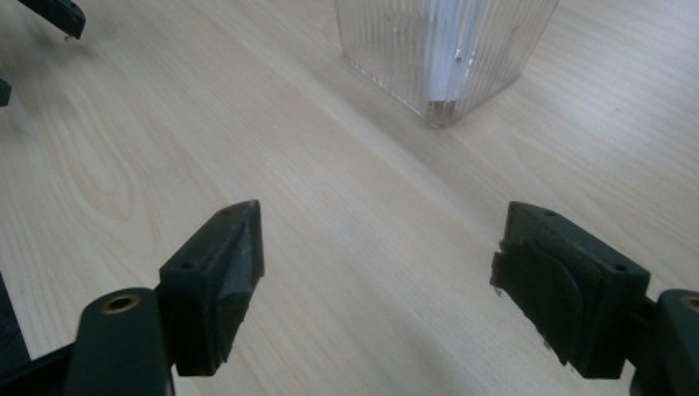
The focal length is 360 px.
Q1. Tell me the distance from the camera to the spot at pixel 539,187. Report lengths in meters. Tell me briefly.
A1. It's roughly 0.19 m from the lens.

Q2. The spot at pixel 356,78 is how far from the camera (meters)? Tell me briefly.
A2. The spot at pixel 356,78 sits about 0.24 m away.

Q3. Could you estimate how far the spot at pixel 93,284 is from the camera (meters)? Tell me briefly.
A3. Depth: 0.18 m.

Q4. What's the depth to the spot at pixel 587,235 (meters)? Tell me briefly.
A4. 0.08 m or so.

